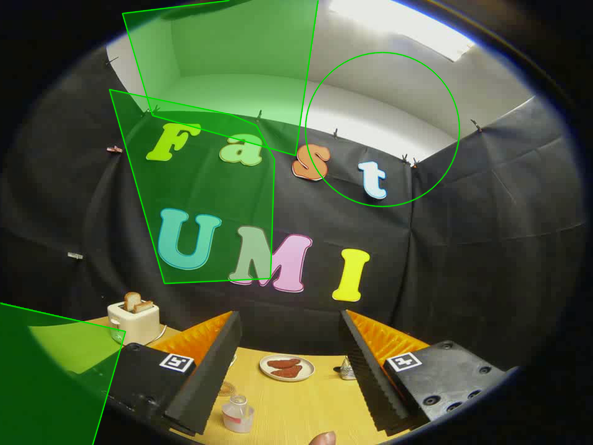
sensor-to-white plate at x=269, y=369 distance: 0.527 m
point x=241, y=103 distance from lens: 1.488 m
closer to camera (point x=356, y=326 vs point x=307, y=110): point x=356, y=326
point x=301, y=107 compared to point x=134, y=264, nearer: point x=134, y=264
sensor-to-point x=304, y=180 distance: 1.027 m
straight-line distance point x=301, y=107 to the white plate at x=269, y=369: 2.119 m
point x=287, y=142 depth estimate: 1.090 m
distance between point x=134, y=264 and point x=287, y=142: 1.129 m
